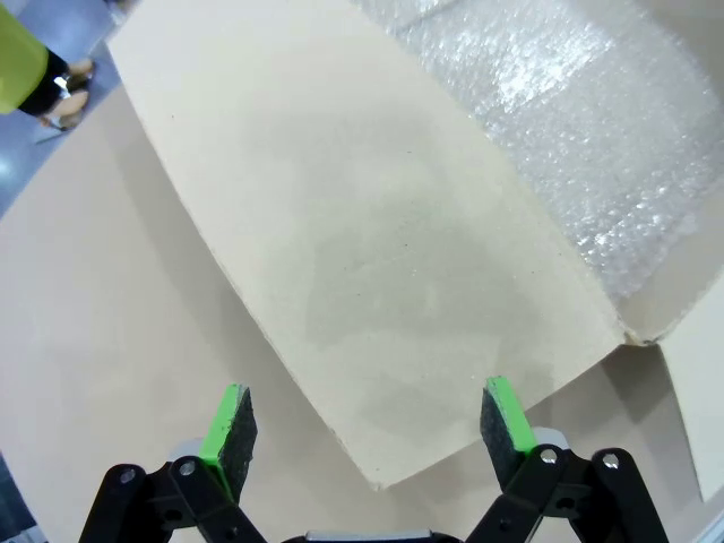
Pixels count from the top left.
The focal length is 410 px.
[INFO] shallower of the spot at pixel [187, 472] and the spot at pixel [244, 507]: The spot at pixel [187, 472]
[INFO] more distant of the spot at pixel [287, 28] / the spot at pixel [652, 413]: The spot at pixel [652, 413]
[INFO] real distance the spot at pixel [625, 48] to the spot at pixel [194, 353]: 38.5 cm
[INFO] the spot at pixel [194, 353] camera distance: 25.7 cm
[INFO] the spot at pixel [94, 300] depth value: 27.2 cm
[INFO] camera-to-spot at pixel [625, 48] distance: 23.0 cm
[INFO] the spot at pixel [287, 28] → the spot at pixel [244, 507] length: 28.9 cm
